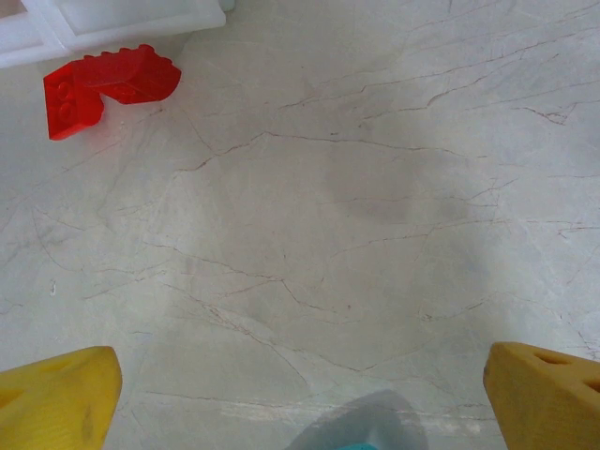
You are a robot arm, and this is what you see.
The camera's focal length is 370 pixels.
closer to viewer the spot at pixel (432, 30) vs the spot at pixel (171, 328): spot at pixel (432, 30)
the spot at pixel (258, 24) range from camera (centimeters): 22
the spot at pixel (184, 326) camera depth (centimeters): 23
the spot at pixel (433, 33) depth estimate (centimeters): 18
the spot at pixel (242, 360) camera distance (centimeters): 21
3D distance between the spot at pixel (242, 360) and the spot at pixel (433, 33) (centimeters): 20
